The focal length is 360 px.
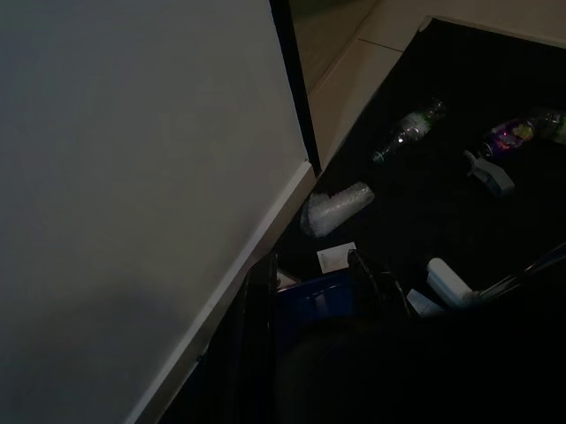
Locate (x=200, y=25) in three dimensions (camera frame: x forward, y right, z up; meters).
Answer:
(0.338, -0.077, 0.178)

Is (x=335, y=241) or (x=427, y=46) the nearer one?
(x=335, y=241)

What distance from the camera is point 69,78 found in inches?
10.28

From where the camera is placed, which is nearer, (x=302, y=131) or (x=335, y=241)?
(x=302, y=131)

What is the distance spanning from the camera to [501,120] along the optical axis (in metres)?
0.751

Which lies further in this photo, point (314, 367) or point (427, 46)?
point (427, 46)

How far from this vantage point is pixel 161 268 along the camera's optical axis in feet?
1.552

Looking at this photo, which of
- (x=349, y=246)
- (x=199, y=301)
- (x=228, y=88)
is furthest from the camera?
(x=349, y=246)

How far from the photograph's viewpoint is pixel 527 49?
81.6cm

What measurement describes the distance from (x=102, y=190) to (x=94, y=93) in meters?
0.091

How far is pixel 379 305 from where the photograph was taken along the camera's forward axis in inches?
4.13

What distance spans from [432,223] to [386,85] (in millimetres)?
364

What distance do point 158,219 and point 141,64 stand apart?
179 millimetres

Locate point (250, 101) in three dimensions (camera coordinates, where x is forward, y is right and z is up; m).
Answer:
(0.463, -0.041, 0.145)

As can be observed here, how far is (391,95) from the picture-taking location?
837mm

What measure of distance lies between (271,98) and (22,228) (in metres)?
0.333

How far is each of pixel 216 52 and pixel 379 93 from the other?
57.4 cm

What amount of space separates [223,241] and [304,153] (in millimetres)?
236

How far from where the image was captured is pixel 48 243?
311 millimetres

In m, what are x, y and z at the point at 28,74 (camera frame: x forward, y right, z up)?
(0.238, -0.167, 0.092)

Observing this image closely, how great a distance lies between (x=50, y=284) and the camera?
1.100 ft

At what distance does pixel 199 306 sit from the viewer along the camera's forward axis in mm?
625

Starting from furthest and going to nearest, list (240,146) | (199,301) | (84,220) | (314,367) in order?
(199,301) > (240,146) > (84,220) > (314,367)
